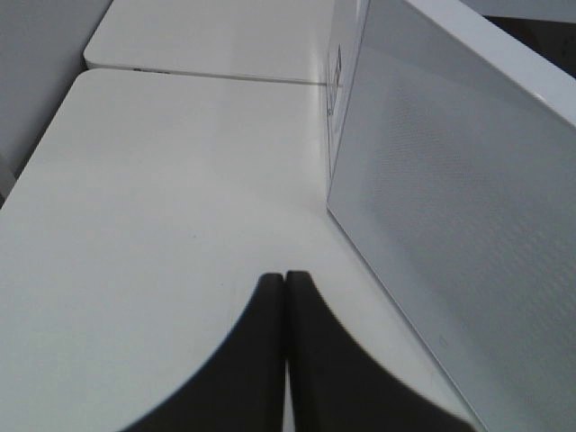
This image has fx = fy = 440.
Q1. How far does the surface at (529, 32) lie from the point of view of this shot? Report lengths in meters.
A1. 0.371 m

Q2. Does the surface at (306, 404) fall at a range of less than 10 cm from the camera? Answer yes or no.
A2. yes

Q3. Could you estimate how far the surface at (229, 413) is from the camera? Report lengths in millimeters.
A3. 62 mm

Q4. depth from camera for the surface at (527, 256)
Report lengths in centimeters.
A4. 24.7 cm

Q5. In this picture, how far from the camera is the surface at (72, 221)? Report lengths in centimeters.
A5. 44.3 cm

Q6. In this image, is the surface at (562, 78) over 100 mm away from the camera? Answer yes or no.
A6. yes

